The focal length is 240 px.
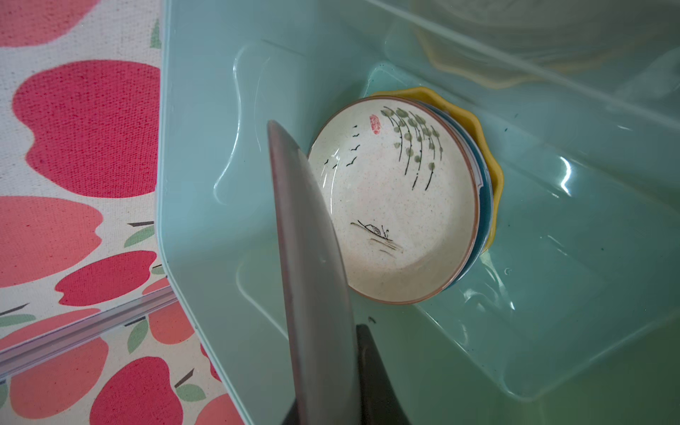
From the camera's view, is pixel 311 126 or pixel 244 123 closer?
pixel 244 123

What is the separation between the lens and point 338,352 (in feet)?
0.208

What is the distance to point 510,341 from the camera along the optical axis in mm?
231

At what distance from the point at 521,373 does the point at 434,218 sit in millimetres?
170

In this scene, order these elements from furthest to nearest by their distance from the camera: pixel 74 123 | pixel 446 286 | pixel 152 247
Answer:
pixel 152 247, pixel 74 123, pixel 446 286

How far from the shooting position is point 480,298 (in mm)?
241

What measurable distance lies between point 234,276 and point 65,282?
0.383 m

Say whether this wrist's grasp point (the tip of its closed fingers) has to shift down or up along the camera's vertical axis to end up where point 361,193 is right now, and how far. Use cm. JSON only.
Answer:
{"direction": "up", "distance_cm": 6.0}

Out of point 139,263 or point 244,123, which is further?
point 139,263

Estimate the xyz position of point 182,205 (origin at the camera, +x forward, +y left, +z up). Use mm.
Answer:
(198, 135, -2)

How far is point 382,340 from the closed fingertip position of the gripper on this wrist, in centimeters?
16.0

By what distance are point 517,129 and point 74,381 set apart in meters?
0.833

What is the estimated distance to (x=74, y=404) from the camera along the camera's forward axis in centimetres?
45.8

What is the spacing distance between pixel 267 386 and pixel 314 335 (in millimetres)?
153

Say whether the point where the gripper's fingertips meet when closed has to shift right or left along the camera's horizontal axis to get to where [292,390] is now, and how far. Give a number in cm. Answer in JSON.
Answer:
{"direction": "left", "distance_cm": 3.7}

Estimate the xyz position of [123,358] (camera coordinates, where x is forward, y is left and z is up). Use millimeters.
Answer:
(530, 493, -325)

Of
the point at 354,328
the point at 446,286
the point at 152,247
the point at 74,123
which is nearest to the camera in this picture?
the point at 354,328

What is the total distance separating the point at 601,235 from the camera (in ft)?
0.600

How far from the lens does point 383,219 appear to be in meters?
0.239

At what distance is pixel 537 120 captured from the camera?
0.636 ft

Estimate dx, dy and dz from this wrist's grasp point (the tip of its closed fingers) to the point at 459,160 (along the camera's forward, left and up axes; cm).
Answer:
(8.8, -8.9, 8.1)

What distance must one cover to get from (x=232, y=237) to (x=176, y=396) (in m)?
0.559

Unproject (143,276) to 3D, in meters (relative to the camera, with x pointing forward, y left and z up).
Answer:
(0.509, 0.430, -0.149)

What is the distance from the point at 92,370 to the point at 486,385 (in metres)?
0.730

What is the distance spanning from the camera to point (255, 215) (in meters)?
0.255

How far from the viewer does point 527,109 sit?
0.196 m

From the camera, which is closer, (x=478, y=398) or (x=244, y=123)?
(x=244, y=123)
